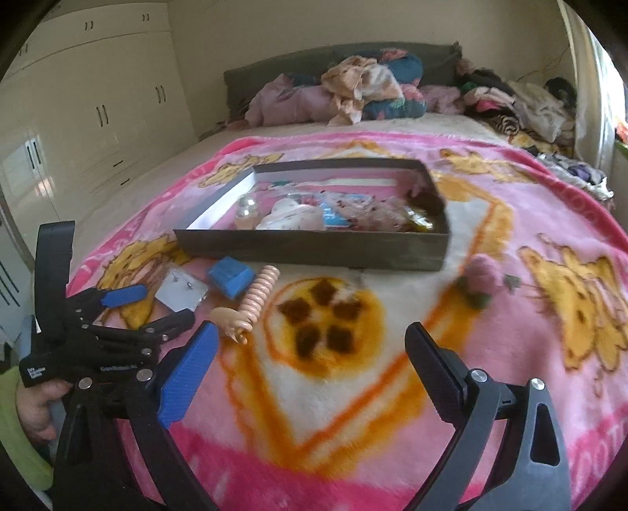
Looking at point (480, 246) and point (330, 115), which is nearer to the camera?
point (480, 246)

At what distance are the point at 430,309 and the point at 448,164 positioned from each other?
374mm

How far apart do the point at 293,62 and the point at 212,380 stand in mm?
2287

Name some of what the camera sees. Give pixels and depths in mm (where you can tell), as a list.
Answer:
- clear sleeve (181, 289)
- peach spiral bracelet (256, 295)
- small blue case (231, 275): 198 mm
- dark shallow box (314, 246): 214 mm

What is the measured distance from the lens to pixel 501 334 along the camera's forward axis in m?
0.13

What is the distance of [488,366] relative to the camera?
0.385ft

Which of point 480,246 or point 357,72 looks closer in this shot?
point 480,246

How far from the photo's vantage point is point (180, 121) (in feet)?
7.25

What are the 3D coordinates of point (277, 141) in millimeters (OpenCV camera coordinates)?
(-110, -376, 708)

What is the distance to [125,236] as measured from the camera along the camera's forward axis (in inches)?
15.47

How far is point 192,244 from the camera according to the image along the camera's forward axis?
0.26m

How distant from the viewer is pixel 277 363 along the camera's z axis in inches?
6.17

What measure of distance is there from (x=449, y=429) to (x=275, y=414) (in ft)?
0.36

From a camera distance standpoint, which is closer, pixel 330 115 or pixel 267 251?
pixel 267 251

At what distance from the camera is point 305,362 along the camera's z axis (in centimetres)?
15.6

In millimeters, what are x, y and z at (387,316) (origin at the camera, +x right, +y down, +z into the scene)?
(56, 43, 170)

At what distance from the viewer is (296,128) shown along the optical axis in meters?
1.07

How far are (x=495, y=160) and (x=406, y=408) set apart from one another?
58.5 centimetres
